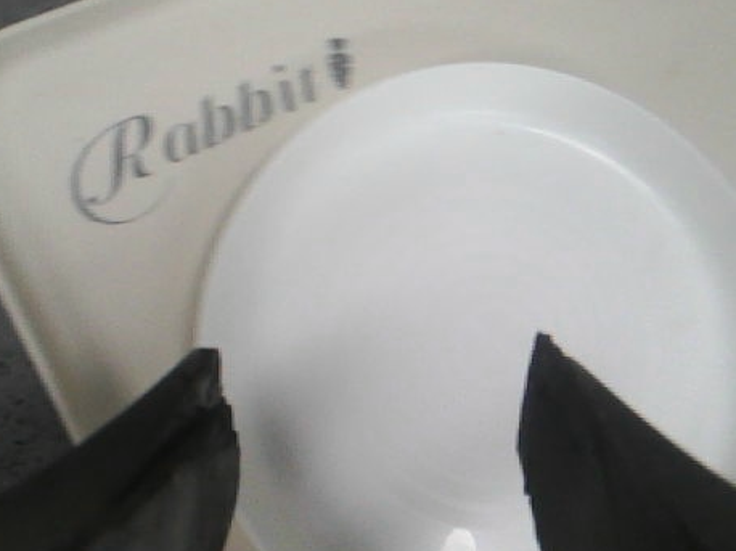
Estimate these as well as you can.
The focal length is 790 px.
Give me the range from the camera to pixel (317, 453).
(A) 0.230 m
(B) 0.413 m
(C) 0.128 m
A
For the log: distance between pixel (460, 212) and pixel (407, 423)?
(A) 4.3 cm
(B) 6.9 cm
B
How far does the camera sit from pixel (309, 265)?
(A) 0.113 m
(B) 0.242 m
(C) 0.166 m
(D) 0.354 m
B
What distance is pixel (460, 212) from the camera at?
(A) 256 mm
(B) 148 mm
A
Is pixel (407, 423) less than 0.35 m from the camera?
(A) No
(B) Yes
B
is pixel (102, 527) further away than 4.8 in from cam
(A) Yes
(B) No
B
